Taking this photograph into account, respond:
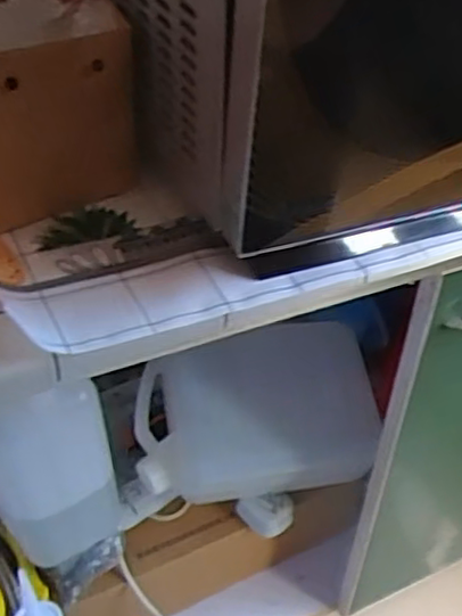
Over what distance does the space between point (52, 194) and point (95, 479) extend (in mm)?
361

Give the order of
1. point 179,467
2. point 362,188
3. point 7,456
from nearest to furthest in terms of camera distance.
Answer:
point 362,188 → point 7,456 → point 179,467

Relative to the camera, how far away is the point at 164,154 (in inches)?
21.01

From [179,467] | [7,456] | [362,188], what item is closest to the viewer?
[362,188]

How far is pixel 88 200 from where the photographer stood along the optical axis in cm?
54.5

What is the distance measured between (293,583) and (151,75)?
724 millimetres

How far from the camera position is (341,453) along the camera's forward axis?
82.9 cm

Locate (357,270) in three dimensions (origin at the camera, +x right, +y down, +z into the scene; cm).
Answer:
(8.8, -2.5, 50.0)

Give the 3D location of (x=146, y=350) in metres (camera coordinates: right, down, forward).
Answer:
(-0.051, 0.027, 0.456)

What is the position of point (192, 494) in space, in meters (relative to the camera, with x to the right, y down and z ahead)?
(-0.043, 0.216, 0.837)

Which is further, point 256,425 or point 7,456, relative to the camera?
point 256,425

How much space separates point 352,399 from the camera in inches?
32.49

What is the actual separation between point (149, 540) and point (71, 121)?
0.546 m

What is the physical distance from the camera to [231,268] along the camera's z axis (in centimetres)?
49.2

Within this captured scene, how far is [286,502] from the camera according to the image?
886 millimetres

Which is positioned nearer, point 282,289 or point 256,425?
point 282,289

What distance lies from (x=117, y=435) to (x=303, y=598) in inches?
13.10

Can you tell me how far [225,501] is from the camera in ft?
2.877

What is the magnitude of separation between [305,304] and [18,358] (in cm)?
18.9

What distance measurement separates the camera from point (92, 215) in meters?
0.537

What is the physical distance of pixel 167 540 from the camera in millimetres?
875

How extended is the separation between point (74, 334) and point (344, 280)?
181 mm
